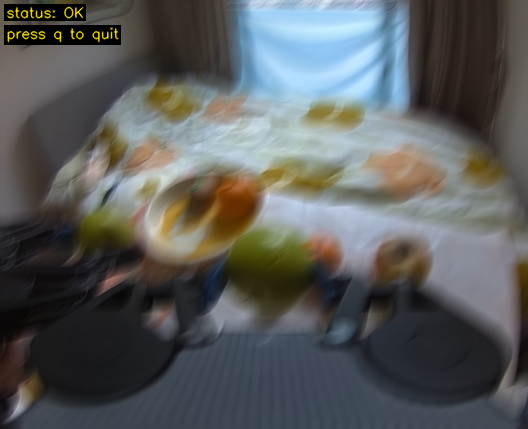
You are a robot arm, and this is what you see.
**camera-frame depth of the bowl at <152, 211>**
383mm

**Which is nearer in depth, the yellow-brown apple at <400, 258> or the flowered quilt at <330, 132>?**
The yellow-brown apple

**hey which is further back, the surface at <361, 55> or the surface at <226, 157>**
The surface at <361, 55>

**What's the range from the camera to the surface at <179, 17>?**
1220mm

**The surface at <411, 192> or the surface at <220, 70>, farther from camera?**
The surface at <220, 70>

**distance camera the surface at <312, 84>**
1449mm

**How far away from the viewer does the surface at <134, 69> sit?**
1257mm

